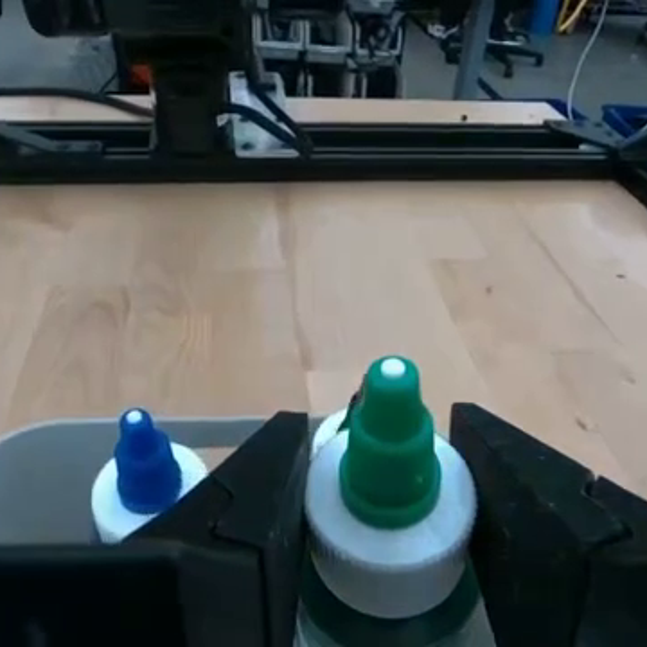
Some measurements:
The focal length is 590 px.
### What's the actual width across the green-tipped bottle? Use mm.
11

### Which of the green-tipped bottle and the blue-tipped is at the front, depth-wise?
green-tipped bottle

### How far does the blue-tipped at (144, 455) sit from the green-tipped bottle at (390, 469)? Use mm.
65

